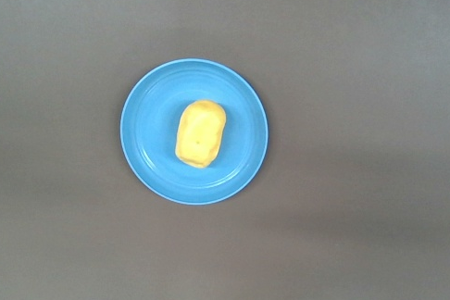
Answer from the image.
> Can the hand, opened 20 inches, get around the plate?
yes
